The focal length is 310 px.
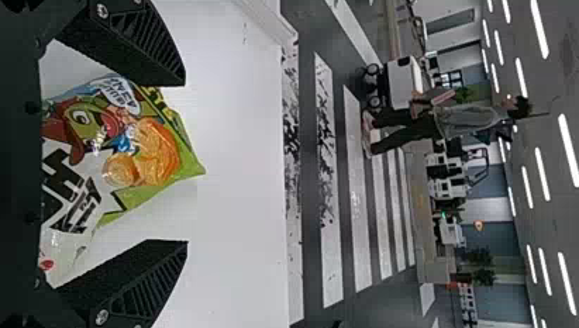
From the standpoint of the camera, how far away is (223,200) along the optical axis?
510 millimetres

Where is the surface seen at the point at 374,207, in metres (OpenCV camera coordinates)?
(1.091, 0.563, 3.923)

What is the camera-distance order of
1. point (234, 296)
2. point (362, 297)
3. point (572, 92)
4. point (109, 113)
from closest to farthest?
1. point (109, 113)
2. point (234, 296)
3. point (362, 297)
4. point (572, 92)

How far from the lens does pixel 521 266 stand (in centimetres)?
1140.5

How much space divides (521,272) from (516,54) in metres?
8.511

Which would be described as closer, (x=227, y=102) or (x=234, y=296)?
(x=234, y=296)

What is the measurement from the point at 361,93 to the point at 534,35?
15.056 ft

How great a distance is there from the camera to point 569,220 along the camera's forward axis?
5.493m

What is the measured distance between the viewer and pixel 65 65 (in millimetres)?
336

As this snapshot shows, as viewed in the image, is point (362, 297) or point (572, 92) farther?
point (572, 92)

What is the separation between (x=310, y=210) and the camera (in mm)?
2395

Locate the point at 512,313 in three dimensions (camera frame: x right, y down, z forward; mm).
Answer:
(8363, 5620, 11209)

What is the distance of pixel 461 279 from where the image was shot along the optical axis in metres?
12.294

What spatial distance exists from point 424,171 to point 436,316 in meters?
3.464

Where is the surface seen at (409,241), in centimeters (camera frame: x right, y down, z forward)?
(220.3, 142.6, 556.5)

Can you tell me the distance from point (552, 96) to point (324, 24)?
16.026 ft

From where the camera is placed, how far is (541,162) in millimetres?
6728

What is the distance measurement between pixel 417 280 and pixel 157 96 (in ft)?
20.976

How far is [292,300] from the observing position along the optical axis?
2000mm

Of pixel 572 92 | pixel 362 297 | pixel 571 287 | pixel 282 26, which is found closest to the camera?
pixel 282 26

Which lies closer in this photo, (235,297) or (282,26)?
(235,297)

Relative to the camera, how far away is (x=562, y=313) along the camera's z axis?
276.23 inches

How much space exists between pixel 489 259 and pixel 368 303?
11557mm
